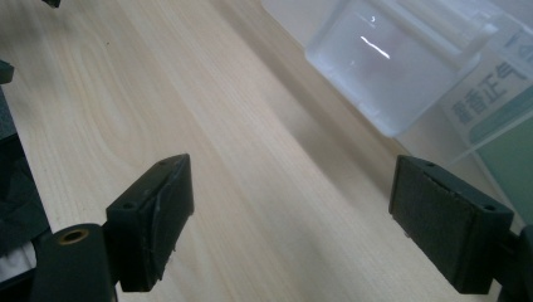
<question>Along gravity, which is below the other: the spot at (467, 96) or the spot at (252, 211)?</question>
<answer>The spot at (252, 211) is lower.</answer>
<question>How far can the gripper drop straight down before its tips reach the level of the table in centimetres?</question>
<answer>I'd estimate 6.5 centimetres.</answer>
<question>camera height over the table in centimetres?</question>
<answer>The camera is at 17.0 centimetres.</answer>
